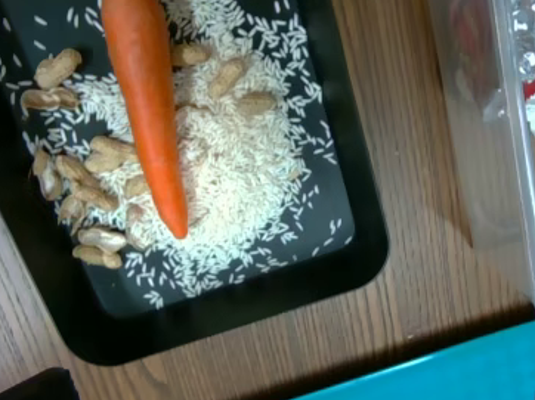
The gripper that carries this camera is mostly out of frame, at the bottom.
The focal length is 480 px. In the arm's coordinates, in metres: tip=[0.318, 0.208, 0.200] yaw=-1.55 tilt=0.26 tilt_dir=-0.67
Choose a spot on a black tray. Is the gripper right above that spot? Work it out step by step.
Black tray: pixel (114, 334)
Going straight down, the gripper lands at: (250, 197)
Error right in the image ≈ -0.085 m
Error up in the image ≈ -0.081 m
Image right, in the arm's axes = (cos(yaw), sin(yaw)) = (cos(-1.55), sin(-1.55)) = (0.021, -1.000)
Image up, in the arm's axes = (-sin(yaw), cos(yaw)) = (1.000, 0.021)
Move = error right · image right + error up · image up = -0.085 · (0.021, -1.000) + (-0.081) · (1.000, 0.021) = (-0.083, 0.083) m
Goal = tip + move = (0.318, 0.208) + (-0.083, 0.083) = (0.235, 0.291) m
Length of the move = √((-0.083)² + 0.083²) = 0.117 m
Lined up (within 0.02 m)? 0.117 ≥ 0.02, so no
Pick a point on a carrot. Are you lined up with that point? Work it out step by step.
Carrot: pixel (133, 15)
Going straight down, the gripper lands at: (250, 197)
Error right in the image ≈ -0.055 m
Error up in the image ≈ 0.095 m
Image right, in the arm's axes = (cos(yaw), sin(yaw)) = (cos(-1.55), sin(-1.55)) = (0.021, -1.000)
Image up, in the arm's axes = (-sin(yaw), cos(yaw)) = (1.000, 0.021)
Move = error right · image right + error up · image up = -0.055 · (0.021, -1.000) + 0.095 · (1.000, 0.021) = (0.094, 0.057) m
Goal = tip + move = (0.318, 0.208) + (0.094, 0.057) = (0.412, 0.265) m
Length of the move = √(0.094² + 0.057²) = 0.110 m
Lined up (within 0.02 m)? 0.110 ≥ 0.02, so no
